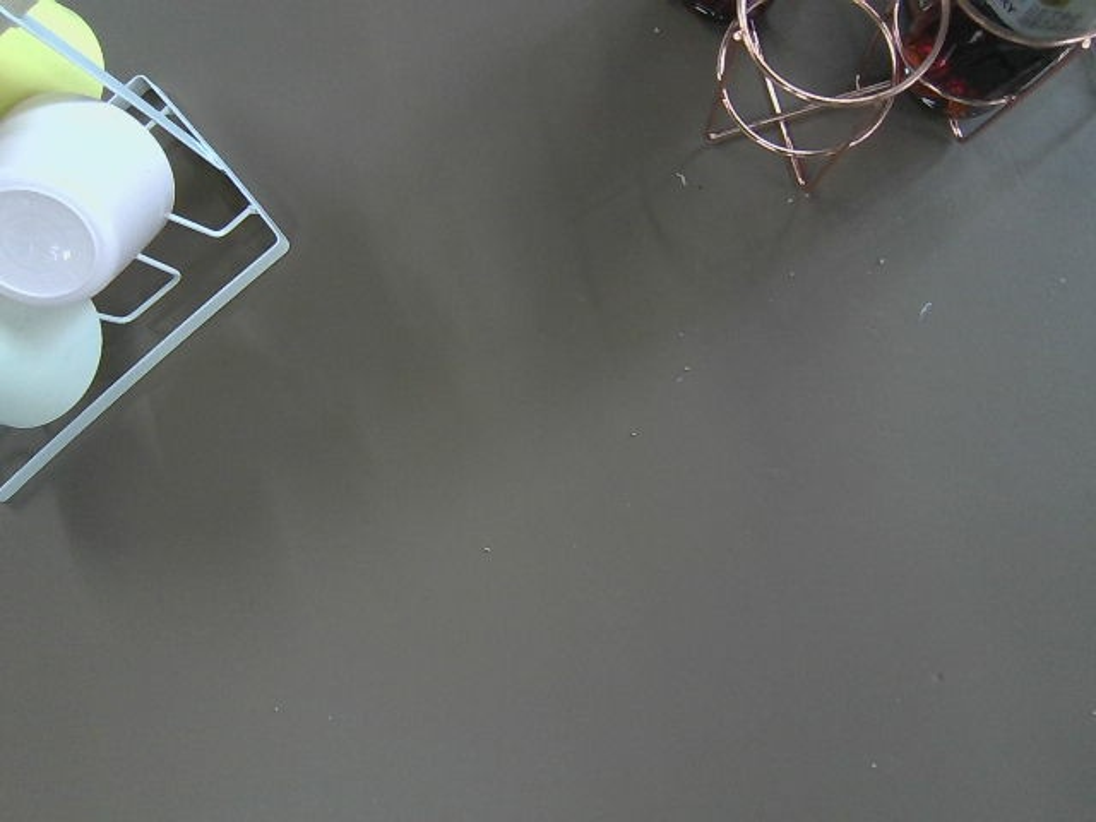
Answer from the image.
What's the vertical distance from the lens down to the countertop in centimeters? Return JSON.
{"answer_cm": 44.4}
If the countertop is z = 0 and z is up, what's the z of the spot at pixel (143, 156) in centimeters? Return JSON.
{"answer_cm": 10.6}
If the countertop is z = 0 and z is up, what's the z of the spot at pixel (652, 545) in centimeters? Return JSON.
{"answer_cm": 0.0}
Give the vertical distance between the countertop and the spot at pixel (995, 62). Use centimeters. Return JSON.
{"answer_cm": 7.6}
